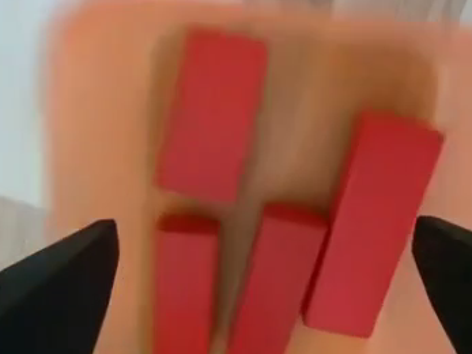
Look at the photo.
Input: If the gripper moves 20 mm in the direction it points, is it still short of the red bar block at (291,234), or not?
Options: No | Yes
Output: Yes
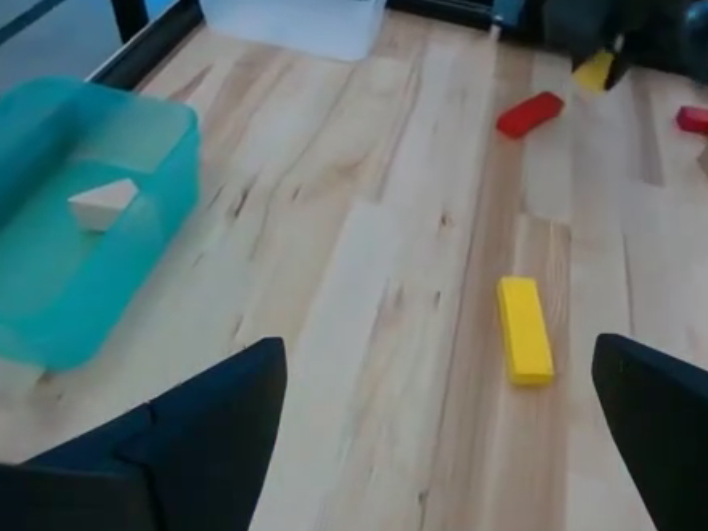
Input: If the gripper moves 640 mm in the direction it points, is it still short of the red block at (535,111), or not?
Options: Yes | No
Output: No
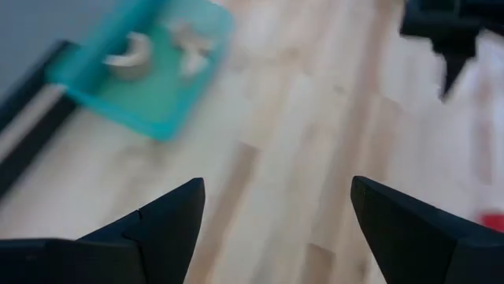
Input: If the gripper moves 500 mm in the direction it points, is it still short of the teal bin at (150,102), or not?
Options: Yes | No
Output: No
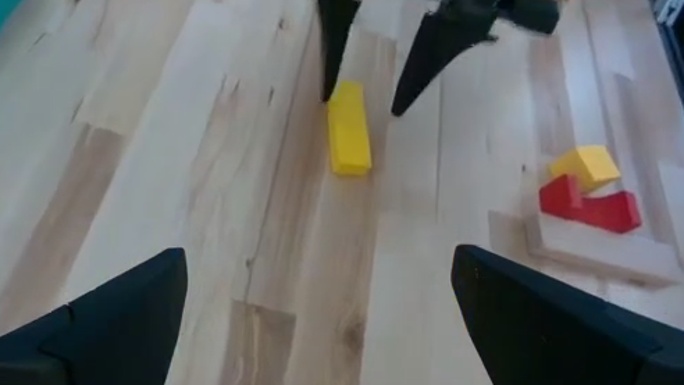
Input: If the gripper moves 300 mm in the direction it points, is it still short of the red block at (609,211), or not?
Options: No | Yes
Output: No
